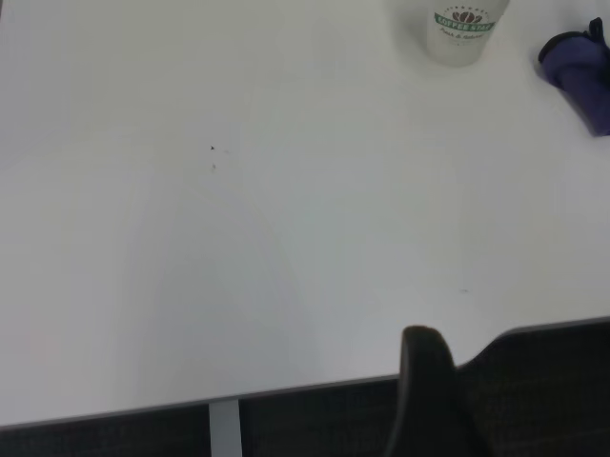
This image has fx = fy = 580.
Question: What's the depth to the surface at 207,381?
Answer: 18.3in

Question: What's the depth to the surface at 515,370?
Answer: 53.1in

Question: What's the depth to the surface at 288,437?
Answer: 51.4in

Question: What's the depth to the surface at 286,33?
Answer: 24.7in

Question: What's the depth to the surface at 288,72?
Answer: 23.8in

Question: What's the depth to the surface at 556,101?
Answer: 22.9in

